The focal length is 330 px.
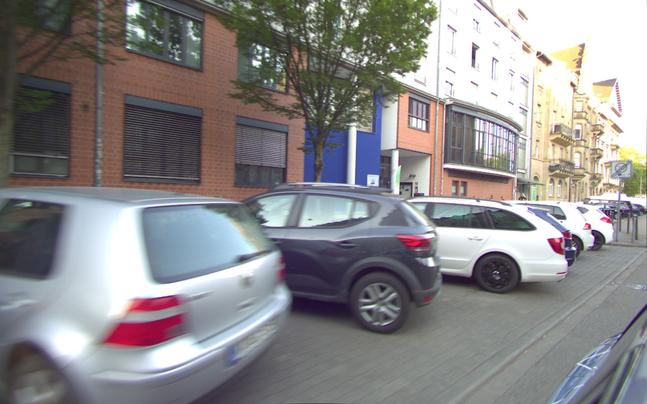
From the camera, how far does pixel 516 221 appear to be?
17.9 ft

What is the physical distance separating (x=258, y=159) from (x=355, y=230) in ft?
32.5

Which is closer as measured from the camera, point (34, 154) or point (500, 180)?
point (34, 154)

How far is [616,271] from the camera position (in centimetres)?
746

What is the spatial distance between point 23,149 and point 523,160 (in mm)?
36639

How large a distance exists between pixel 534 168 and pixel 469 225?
3414 cm

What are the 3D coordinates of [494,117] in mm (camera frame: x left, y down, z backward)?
(-12714, -5635, -24289)

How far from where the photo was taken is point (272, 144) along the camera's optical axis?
13.5 meters

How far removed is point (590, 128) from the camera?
48779mm

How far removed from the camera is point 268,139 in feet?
43.8

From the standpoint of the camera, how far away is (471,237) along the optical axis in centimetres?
554

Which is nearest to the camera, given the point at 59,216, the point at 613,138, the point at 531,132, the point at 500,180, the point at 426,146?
the point at 59,216

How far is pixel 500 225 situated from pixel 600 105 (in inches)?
2421

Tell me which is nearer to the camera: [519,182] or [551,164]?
[519,182]

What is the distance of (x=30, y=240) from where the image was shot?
195 centimetres

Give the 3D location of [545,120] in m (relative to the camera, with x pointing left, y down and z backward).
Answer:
(-23.86, -7.88, -35.27)

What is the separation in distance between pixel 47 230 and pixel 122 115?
9.42 m

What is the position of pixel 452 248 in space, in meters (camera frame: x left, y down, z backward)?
(-2.23, 0.82, -5.61)

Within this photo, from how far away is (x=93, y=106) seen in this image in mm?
9477

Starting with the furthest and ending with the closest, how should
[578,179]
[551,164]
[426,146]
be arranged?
[578,179]
[551,164]
[426,146]

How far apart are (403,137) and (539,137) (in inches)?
924

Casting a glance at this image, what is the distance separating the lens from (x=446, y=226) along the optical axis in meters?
6.55
